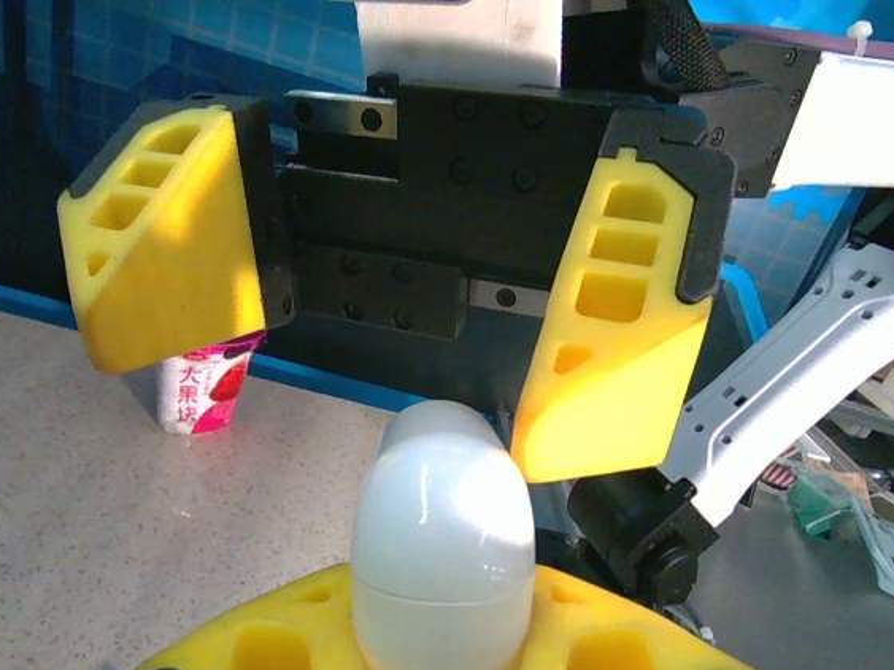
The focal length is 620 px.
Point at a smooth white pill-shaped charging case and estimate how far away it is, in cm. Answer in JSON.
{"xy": [442, 546], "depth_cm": 6.3}
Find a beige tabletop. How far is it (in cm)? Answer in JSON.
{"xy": [86, 478], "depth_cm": 45.8}
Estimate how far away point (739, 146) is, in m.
0.22
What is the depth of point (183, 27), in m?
0.57
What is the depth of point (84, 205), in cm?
12.6
